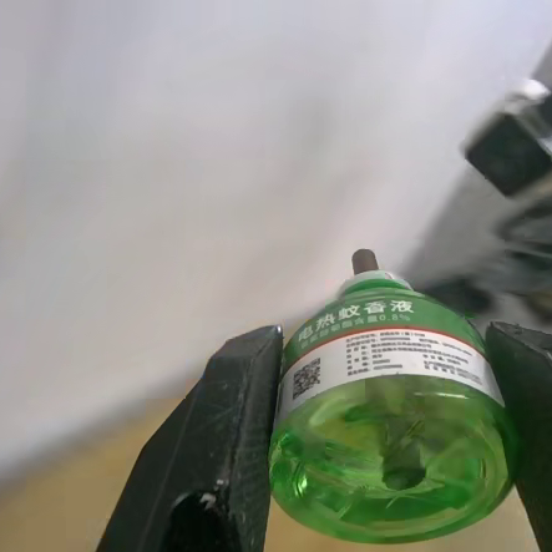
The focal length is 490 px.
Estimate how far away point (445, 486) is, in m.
0.08
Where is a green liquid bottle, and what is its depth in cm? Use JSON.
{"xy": [393, 445], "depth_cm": 7.6}
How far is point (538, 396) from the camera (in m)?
0.07
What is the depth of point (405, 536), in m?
0.09
